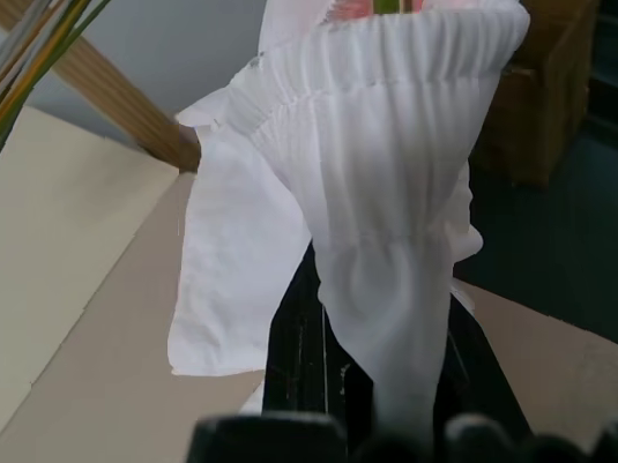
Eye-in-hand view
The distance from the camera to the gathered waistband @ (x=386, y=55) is 5.8 cm.
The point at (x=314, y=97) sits 6.1 cm from the camera.
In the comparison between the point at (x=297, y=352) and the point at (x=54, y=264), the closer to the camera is the point at (x=297, y=352).
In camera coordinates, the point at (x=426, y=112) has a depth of 6.0 cm.
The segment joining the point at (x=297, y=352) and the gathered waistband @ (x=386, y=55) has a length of 4.1 cm.
